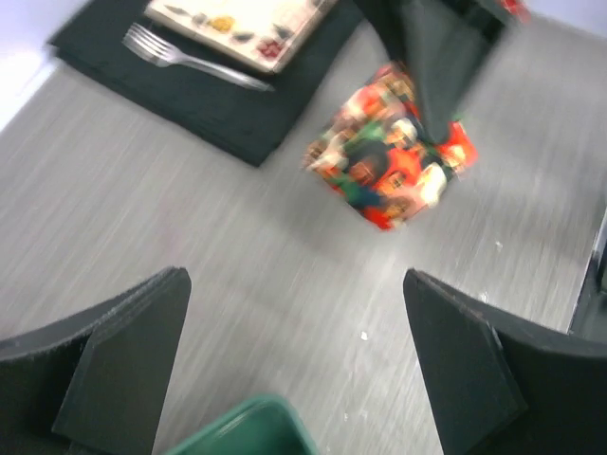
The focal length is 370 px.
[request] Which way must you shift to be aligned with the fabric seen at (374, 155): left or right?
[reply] Right.
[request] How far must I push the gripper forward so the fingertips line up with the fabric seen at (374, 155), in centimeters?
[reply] 7.8 centimeters.
